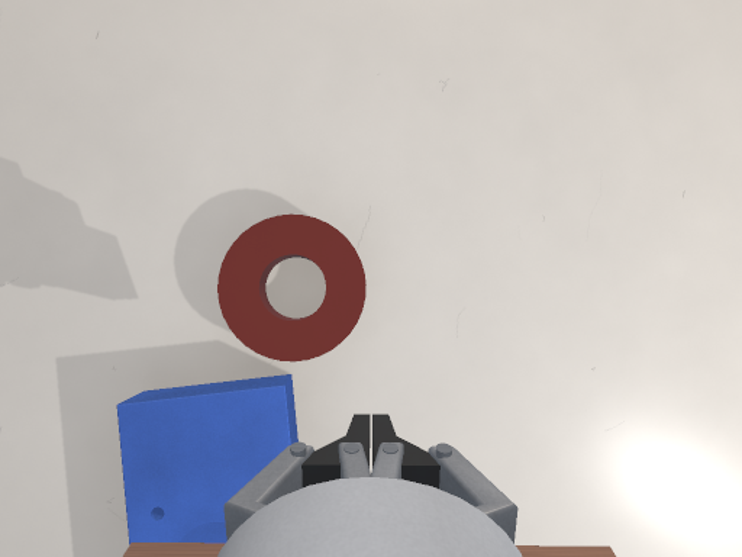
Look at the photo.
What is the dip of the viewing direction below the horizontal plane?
about 86°
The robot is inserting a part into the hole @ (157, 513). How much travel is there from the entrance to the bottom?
about 0.4 centimetres
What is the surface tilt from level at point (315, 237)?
about 0°
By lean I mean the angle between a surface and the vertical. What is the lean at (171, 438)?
about 90°
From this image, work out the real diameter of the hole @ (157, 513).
about 0.6 centimetres
